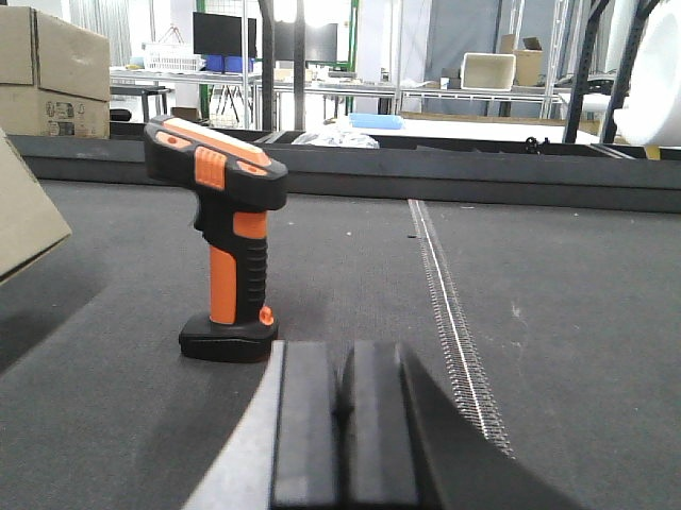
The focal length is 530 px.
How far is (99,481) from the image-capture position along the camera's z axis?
303mm

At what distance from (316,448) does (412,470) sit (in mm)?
16

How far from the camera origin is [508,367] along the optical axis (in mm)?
433

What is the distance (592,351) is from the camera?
0.462m

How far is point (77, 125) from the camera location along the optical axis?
1.083 m

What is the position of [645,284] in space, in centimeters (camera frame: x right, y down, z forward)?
(34.4, 5.1, 60.6)

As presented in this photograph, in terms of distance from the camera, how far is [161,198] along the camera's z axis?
34.46 inches

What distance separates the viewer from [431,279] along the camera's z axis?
0.597 m

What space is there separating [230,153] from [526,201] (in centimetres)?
66.8

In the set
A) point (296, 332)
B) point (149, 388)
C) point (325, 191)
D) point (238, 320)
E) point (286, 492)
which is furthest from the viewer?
point (325, 191)

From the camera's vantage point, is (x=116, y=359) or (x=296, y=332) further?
(x=296, y=332)

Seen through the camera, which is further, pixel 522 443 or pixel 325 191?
pixel 325 191

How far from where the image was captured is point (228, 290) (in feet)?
1.365

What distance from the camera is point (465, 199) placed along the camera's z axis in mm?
922

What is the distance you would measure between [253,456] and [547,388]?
0.374 metres

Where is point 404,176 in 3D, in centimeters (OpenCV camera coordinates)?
(11.0, -10.8, 91.7)

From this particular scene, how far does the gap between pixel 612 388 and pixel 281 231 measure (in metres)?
0.457

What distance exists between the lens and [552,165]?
2.935 feet

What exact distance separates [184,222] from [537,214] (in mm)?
554

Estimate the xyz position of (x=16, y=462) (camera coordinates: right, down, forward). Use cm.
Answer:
(-19.2, 13.2, 31.4)

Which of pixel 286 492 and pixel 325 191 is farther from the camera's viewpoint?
pixel 325 191

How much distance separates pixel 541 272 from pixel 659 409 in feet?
0.841

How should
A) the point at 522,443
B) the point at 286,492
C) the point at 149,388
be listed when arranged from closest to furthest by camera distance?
the point at 286,492 < the point at 522,443 < the point at 149,388
